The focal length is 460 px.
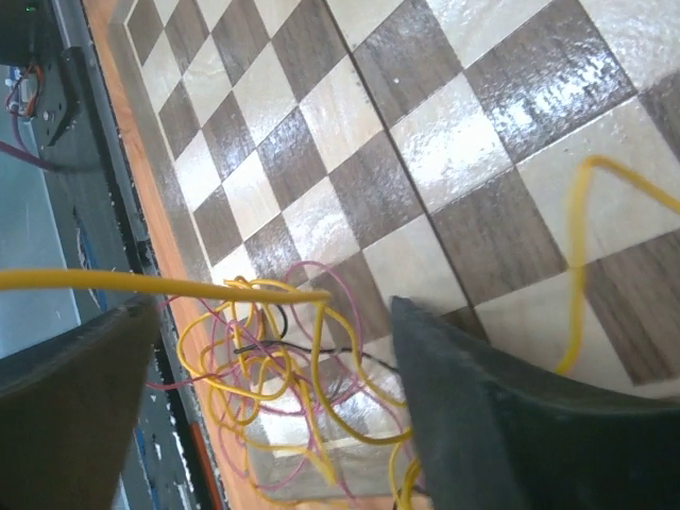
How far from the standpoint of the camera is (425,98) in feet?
0.46

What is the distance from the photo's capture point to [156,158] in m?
0.25

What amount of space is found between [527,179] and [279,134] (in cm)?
9.7

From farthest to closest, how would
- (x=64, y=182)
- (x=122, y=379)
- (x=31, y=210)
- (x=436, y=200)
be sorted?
(x=31, y=210) → (x=64, y=182) → (x=436, y=200) → (x=122, y=379)

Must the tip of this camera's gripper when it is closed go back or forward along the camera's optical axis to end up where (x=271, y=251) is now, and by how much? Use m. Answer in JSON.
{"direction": "forward", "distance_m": 0.045}

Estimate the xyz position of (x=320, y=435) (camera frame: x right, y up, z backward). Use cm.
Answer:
(-0.8, -7.4, -18.8)

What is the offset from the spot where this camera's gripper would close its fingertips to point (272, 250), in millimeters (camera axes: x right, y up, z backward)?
(-8, 19, -45)

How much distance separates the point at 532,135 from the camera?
12.3 cm

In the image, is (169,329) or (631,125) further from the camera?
(169,329)

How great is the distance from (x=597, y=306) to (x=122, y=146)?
1.097 feet

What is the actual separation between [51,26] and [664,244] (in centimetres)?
45.5

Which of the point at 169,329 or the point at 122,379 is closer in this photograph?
the point at 122,379

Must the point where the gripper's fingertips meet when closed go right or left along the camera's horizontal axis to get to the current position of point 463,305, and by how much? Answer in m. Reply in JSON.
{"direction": "right", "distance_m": 0.058}

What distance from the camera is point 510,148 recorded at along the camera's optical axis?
0.417ft

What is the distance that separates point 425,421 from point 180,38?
0.21m

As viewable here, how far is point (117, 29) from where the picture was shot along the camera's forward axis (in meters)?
0.26

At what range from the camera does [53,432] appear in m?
0.08

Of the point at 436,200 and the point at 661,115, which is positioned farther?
the point at 436,200

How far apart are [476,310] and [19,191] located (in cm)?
53.6

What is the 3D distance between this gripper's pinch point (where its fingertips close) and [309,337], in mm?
41

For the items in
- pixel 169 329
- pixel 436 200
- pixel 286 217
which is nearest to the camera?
pixel 436 200

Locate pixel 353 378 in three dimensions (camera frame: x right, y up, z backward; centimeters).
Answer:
(0.5, -4.6, -17.3)

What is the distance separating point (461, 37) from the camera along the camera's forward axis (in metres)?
0.13

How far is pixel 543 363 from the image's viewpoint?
12.9 centimetres

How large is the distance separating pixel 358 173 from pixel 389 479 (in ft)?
0.36

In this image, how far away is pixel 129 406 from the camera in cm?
11.0

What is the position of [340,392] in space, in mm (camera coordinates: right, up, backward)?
(0, -53, -178)
